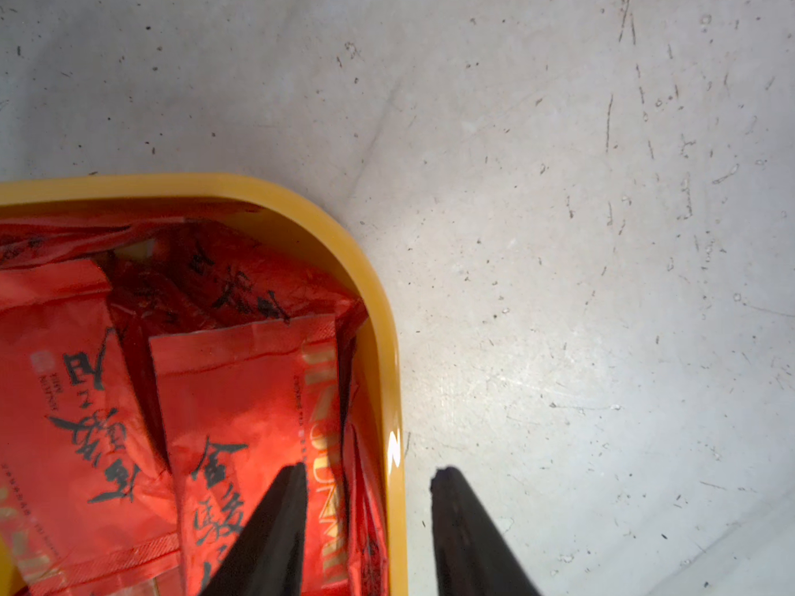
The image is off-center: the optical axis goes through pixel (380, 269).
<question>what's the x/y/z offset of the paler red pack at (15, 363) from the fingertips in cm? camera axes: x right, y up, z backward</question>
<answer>(-9.9, 2.6, -1.2)</answer>
